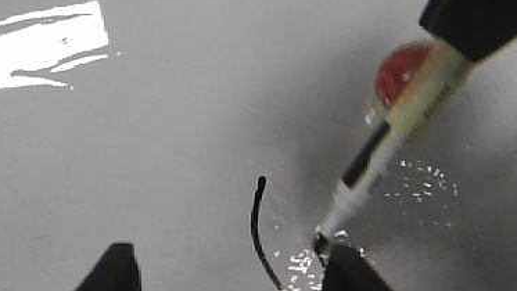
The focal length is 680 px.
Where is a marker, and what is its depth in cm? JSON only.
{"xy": [445, 69], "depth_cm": 23.2}
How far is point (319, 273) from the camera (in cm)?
26.1
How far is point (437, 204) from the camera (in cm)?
30.1
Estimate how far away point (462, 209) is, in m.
0.306
